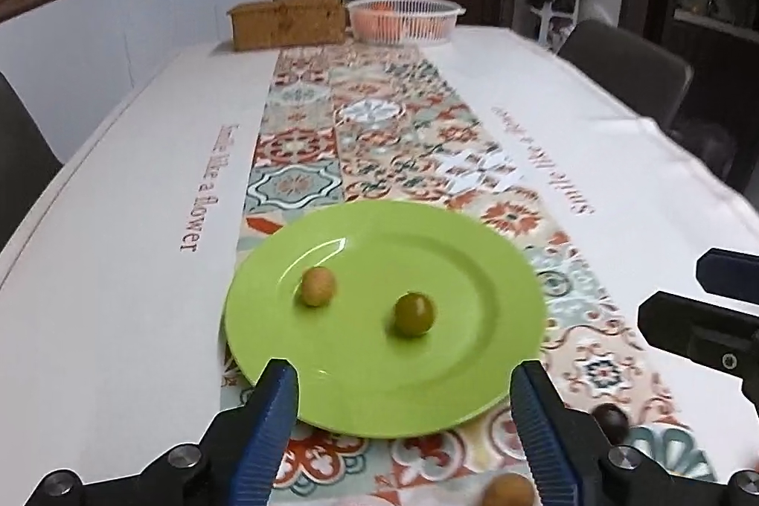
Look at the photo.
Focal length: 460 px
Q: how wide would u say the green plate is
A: 21 cm
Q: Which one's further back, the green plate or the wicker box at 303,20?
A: the wicker box
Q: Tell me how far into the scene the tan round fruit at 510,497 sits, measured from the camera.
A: 20 cm
